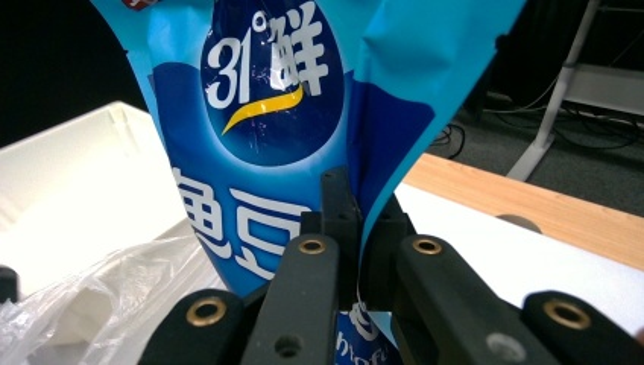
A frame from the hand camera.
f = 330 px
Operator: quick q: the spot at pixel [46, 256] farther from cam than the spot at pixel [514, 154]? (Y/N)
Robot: N
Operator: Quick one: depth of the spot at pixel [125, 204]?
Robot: About 0.402 m
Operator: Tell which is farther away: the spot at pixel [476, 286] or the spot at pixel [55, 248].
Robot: The spot at pixel [55, 248]
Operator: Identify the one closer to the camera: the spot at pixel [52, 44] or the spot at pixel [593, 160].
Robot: The spot at pixel [52, 44]
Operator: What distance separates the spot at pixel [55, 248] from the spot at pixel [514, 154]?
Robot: About 1.597 m
